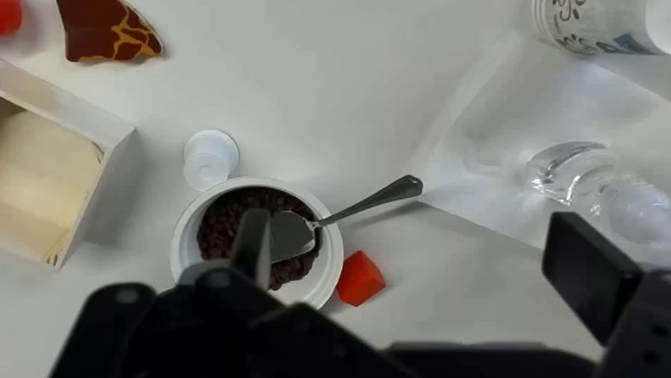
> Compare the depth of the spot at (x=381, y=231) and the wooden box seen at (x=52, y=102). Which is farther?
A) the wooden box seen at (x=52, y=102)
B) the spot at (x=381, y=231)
B
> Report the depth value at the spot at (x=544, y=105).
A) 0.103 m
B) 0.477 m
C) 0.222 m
B
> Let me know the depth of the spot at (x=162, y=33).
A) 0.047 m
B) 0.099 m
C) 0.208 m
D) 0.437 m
D
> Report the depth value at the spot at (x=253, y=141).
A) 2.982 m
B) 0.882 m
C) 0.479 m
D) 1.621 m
C
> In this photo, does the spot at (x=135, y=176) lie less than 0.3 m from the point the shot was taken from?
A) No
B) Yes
A
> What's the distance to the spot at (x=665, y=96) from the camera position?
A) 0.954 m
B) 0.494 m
B
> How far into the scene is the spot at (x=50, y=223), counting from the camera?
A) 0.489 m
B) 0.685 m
A
